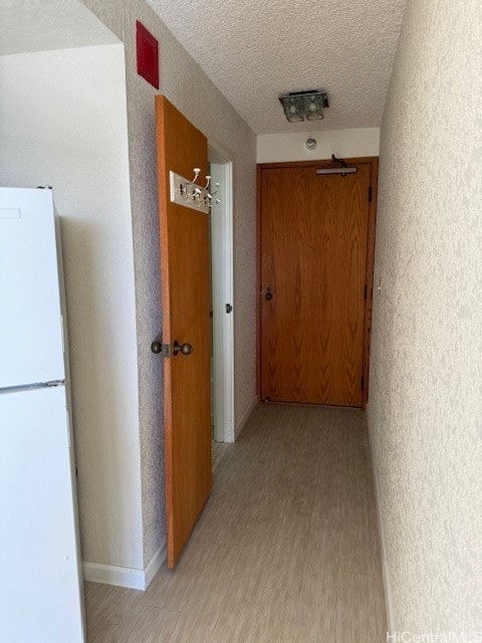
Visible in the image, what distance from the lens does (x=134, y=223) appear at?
5.39 ft

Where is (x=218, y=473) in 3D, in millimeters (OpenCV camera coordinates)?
(-144, 971, 2715)

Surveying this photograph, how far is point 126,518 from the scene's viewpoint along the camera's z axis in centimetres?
178

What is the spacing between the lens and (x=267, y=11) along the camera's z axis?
1785mm

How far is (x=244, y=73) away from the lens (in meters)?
2.38

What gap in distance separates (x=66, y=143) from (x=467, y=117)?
143 cm

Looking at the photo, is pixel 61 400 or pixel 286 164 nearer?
pixel 61 400

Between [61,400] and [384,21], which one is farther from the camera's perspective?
[384,21]

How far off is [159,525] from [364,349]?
2397mm

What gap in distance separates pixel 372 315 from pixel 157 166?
7.79 ft

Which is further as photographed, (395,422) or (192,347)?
(192,347)

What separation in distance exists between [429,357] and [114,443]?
1286 mm

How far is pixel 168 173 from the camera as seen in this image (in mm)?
1691

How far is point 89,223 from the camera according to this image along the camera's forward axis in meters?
1.65

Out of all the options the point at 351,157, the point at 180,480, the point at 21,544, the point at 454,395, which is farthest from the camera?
the point at 351,157

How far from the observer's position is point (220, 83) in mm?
2520

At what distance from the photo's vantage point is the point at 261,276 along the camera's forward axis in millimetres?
3855

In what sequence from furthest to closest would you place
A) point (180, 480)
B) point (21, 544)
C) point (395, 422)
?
1. point (180, 480)
2. point (395, 422)
3. point (21, 544)

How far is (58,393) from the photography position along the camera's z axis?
1312mm

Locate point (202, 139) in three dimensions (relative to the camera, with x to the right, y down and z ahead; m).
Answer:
(-0.19, -0.90, 2.11)

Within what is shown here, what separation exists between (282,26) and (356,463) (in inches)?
98.6

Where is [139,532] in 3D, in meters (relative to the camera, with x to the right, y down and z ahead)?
(-0.42, 0.88, 1.77)

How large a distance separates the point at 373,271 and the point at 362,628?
2.61 metres
